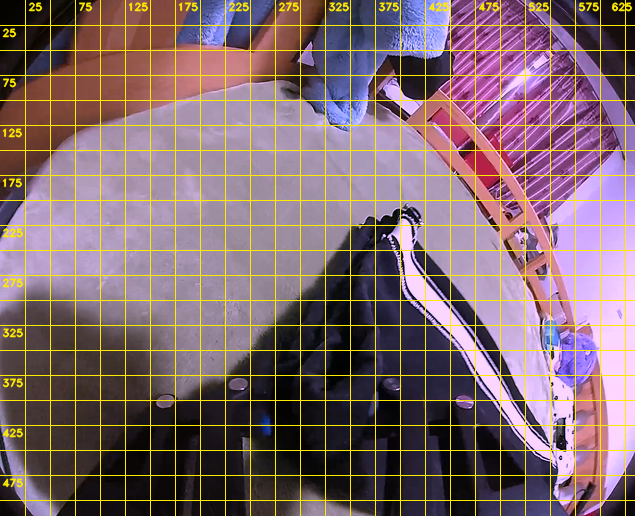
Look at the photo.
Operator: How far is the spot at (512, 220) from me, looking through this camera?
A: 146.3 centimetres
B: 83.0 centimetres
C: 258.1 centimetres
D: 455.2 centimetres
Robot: B: 83.0 centimetres
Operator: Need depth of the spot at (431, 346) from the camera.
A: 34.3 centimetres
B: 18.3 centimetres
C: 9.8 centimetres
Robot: B: 18.3 centimetres
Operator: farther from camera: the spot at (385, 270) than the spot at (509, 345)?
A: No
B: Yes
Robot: A: No
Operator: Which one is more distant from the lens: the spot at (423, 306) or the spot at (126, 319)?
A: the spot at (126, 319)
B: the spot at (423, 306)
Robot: B: the spot at (423, 306)
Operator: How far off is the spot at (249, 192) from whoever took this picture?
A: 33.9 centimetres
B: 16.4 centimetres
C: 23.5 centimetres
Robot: B: 16.4 centimetres
